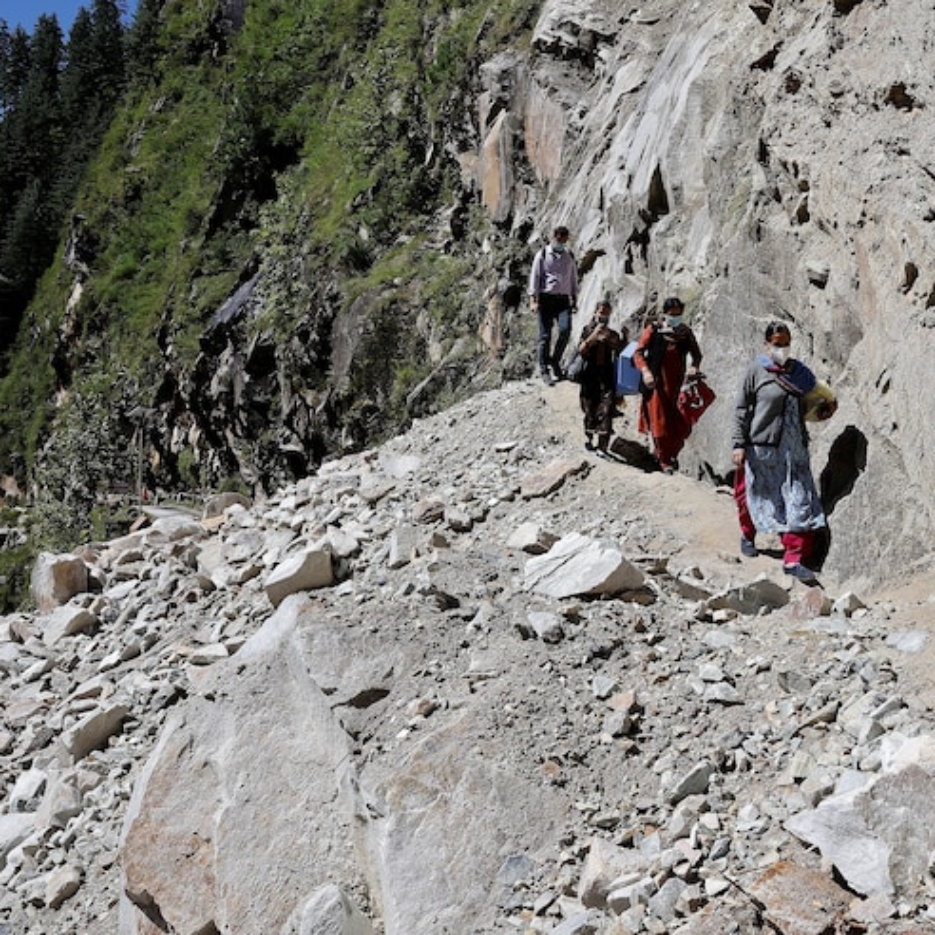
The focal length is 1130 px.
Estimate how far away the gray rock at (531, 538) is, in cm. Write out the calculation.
Endpoints: (506, 540), (557, 539)
True span ≈ 37.6 cm
Span in the image = √((557 - 506)² + (540 - 539)²) = 51 px
Distance from the camera = focal length × true span / span in the image = 1130 × 37.6 / 51 = 833.1 cm
